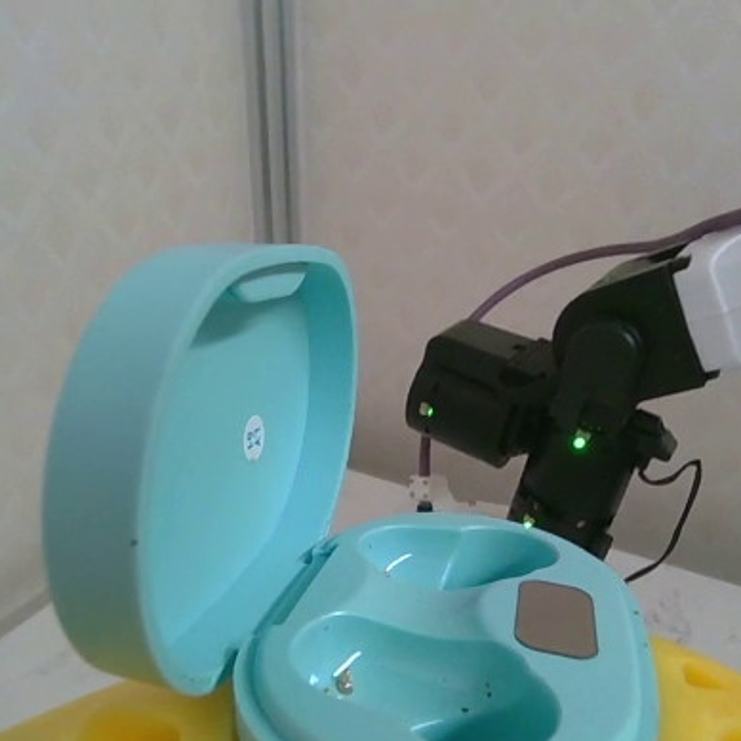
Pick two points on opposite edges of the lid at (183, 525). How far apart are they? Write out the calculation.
Physical size: about 4.0 cm
Edge pixels: (154, 680), (237, 246)
Size in the image = sqrt((237 - 154)^2 + (680 - 246)^2) = 442 px
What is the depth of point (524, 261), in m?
0.684
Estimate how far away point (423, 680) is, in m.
0.076
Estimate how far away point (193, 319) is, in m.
0.062
